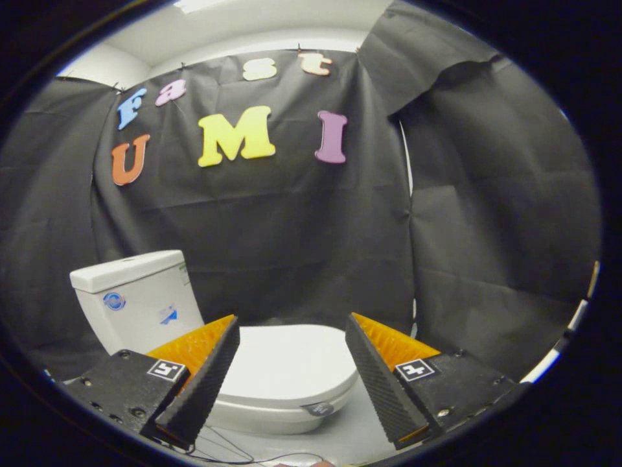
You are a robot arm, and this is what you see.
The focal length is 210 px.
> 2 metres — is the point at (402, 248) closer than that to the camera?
Yes.
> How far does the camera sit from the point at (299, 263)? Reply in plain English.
The scene depth at the point at (299, 263) is 1.063 metres.
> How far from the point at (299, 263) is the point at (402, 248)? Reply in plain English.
The distance separating the point at (402, 248) and the point at (299, 263) is roughly 0.538 metres.
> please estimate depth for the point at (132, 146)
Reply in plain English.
The point at (132, 146) lies at roughly 0.791 metres from the camera.
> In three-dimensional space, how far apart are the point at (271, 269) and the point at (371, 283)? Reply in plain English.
The direct distance between the point at (271, 269) and the point at (371, 283) works out to 0.547 metres.
